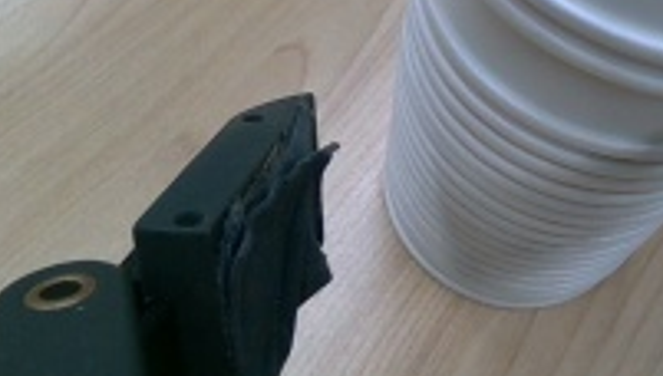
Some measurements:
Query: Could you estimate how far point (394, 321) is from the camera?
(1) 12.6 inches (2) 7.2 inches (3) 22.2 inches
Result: 2
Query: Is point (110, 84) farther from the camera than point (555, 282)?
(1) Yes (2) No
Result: 1
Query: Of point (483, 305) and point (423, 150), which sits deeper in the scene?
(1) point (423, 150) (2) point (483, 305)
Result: 2
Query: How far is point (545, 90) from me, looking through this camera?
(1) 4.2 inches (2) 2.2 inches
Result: 1
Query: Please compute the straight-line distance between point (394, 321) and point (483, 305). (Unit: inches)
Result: 0.9 inches.
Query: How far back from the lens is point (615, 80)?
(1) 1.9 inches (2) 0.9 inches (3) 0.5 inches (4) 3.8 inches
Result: 4
